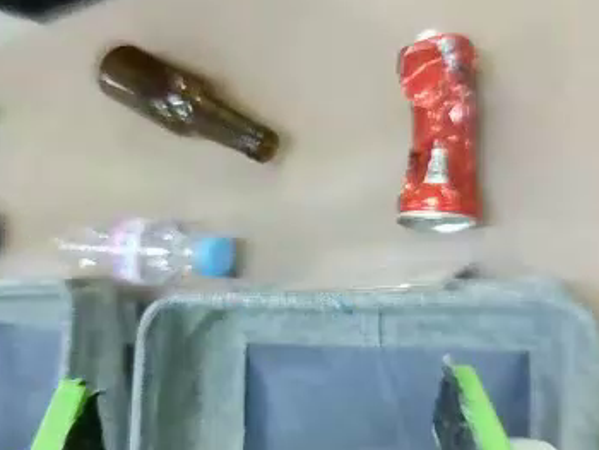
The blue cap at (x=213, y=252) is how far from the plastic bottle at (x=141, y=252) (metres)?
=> 0.111 m.
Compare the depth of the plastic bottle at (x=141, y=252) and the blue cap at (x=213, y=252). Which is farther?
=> The plastic bottle.
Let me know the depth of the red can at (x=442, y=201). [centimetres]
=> 35.7 cm.
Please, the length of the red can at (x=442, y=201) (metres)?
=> 0.129 m.
